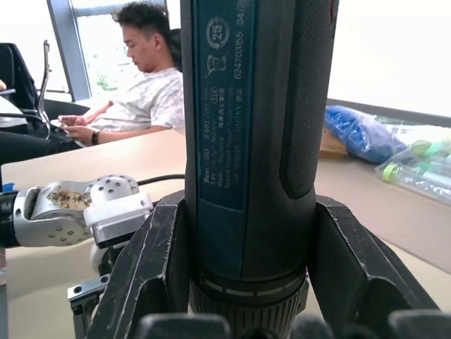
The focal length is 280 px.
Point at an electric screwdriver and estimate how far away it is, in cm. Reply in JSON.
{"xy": [257, 56], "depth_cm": 5.7}
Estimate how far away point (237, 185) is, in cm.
6.4
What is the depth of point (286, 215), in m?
0.068
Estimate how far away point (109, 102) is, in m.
1.388
